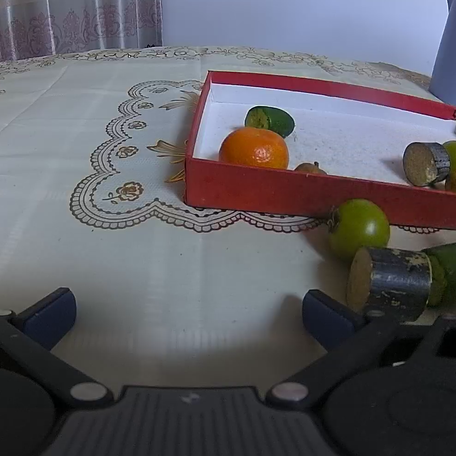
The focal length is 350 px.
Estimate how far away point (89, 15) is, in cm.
92.9
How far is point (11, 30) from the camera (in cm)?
74.2
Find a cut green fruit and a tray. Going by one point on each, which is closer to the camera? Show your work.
Cut green fruit: at (262, 117), depth ≈ 25.6 cm
Tray: at (357, 130), depth ≈ 30.2 cm
Depths: 25.6 < 30.2
Answer: cut green fruit
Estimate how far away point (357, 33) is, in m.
0.930
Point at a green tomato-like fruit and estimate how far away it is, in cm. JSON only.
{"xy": [359, 224], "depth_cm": 15.9}
